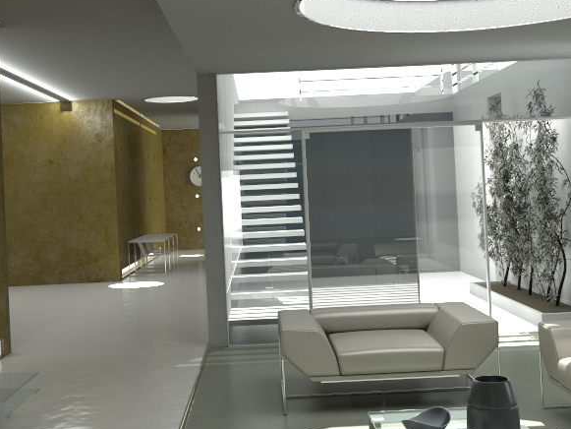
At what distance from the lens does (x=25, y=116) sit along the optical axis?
614 inches

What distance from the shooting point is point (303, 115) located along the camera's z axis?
28.3ft

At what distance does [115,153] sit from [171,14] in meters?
10.4

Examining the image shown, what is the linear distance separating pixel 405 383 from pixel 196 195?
1738 cm

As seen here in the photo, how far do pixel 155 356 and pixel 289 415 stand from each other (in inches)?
105

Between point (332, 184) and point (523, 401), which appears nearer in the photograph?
point (523, 401)

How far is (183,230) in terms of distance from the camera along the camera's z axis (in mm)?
23677

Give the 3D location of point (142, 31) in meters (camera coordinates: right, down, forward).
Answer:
(-1.56, -1.98, 9.37)

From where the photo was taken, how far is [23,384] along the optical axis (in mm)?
5851

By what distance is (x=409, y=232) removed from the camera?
28.4 feet

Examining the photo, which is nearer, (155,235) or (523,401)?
(523,401)

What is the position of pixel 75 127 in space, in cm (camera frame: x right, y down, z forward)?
(-381, -157, 1564)

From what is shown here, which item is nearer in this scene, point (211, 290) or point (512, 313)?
point (211, 290)

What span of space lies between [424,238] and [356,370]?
2.99m

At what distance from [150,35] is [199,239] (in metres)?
14.4

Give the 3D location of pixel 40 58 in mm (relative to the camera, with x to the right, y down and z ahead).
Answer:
(-3066, -1951, 10787)

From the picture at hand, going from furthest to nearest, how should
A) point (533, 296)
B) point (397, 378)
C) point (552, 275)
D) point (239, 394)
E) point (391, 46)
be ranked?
point (533, 296) > point (552, 275) > point (391, 46) > point (239, 394) > point (397, 378)

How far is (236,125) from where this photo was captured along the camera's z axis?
28.2ft

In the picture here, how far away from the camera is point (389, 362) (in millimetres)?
5916

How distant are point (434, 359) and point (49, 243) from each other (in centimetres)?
1110

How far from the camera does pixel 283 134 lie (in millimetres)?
8619

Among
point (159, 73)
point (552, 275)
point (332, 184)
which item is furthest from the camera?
point (159, 73)

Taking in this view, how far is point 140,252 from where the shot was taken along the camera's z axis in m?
18.5
